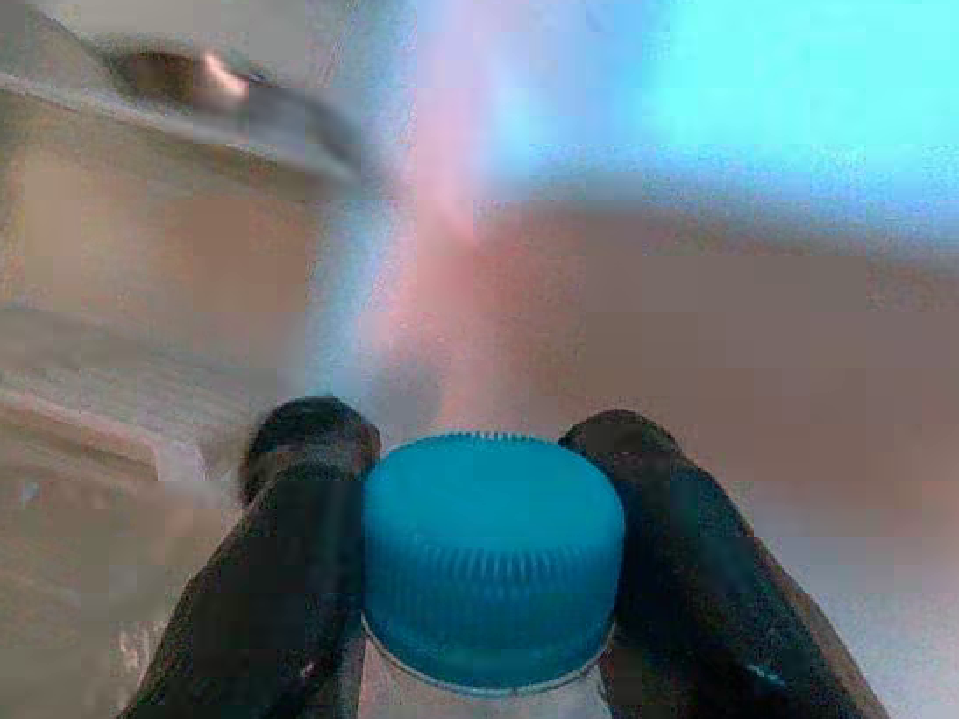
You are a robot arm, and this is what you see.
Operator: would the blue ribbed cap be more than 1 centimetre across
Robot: Yes
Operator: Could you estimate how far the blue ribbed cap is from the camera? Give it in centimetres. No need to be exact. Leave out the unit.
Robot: 7
